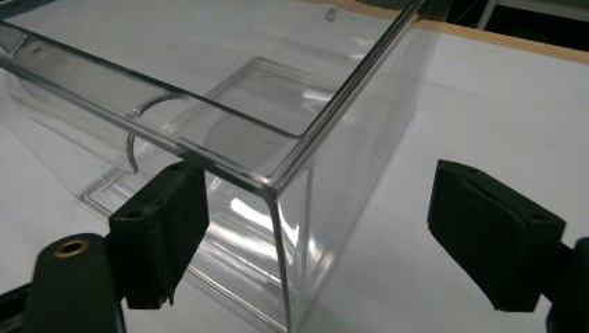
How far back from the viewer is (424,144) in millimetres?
212

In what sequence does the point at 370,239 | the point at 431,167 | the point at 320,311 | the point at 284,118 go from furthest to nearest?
the point at 284,118
the point at 431,167
the point at 370,239
the point at 320,311

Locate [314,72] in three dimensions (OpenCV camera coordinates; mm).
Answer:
(18, -84, 270)

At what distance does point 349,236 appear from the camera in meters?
0.165

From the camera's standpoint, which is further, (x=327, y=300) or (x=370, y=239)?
(x=370, y=239)

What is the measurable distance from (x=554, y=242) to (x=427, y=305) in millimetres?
91

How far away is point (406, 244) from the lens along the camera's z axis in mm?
162

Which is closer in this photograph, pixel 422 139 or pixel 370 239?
pixel 370 239

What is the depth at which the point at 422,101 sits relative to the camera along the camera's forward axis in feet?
0.799

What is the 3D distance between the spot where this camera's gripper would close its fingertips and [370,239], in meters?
0.070

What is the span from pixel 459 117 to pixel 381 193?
10.2cm

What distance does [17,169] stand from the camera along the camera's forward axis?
20.0 centimetres

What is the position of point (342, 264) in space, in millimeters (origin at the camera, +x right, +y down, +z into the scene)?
(25, 51, 155)

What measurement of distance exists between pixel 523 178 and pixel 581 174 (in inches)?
1.53

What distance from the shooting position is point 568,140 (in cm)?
21.4

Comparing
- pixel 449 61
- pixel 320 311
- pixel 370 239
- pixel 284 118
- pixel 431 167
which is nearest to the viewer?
pixel 320 311

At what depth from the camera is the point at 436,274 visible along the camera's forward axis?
0.498ft

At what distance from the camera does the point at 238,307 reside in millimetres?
142

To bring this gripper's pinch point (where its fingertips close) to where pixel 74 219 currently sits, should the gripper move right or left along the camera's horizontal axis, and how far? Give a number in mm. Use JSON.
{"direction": "left", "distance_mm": 136}

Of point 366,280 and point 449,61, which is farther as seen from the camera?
point 449,61

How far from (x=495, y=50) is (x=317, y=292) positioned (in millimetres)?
300

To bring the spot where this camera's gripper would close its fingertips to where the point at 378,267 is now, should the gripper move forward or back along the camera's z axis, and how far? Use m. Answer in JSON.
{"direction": "forward", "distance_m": 0.042}

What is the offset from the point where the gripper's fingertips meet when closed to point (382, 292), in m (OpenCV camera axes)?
(0.034, 0.055, 0.034)

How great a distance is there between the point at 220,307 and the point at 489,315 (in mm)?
126

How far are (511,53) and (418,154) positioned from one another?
186 mm

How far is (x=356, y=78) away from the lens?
0.077 m

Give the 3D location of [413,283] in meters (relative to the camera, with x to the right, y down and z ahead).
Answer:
(0.059, 0.058, 0.149)
